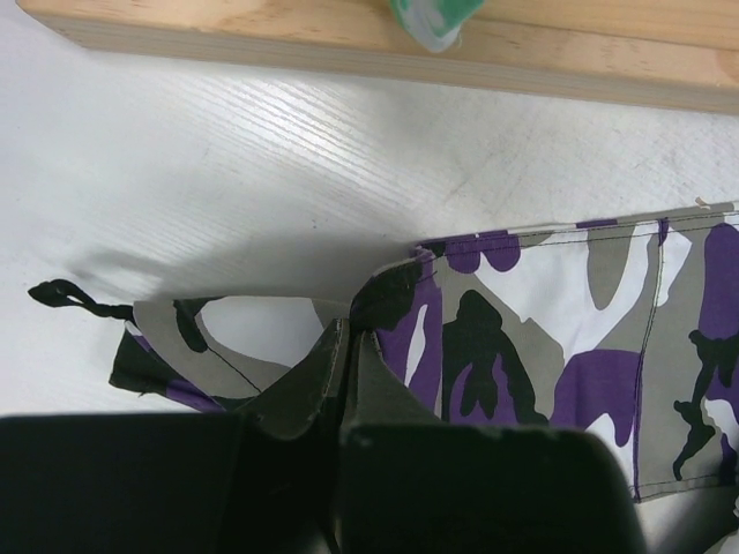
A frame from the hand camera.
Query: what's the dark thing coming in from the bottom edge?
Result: the gripper's jaws
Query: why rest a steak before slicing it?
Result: Resting helps the meat hold on to its juices when you cut it.
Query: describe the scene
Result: A dark gripper is closed on or right over a piece of camouflage fabric in purple, grey, white and black, lying on a white surface. A pale wooden beam runs along the top, with a small green and white item on it.
Query: In this picture, how far from the camera is the counter near (232, 162) (mm)? Answer in a sentence.
Result: It's about 227 mm away.
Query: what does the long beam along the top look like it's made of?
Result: wood
Query: Does the camera see the spot at pixel (281, 97) at a greater distance than the spot near (554, 335)?
Result: no
